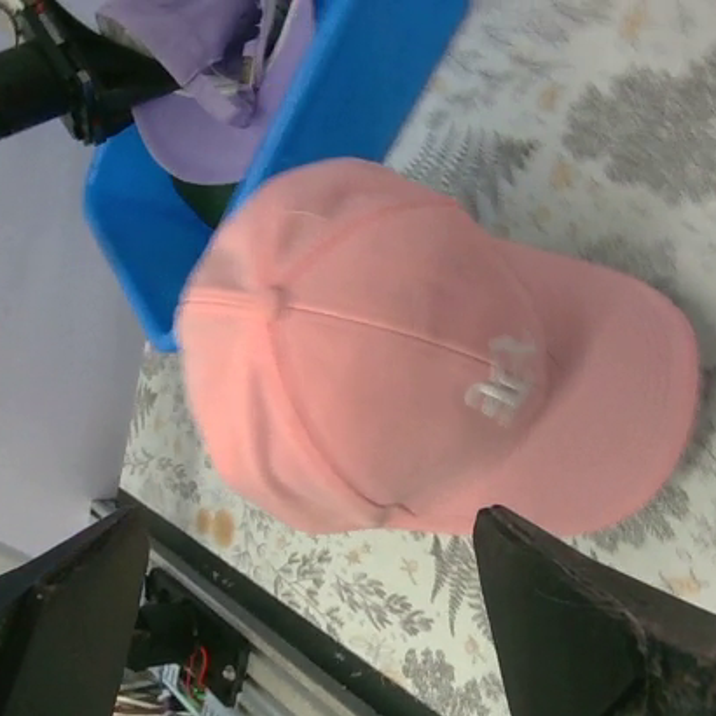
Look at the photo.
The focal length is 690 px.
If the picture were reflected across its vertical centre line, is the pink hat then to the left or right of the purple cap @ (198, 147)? Left
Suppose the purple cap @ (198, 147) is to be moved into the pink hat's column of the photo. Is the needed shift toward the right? Yes
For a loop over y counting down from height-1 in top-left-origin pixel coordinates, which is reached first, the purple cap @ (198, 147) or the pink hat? The pink hat
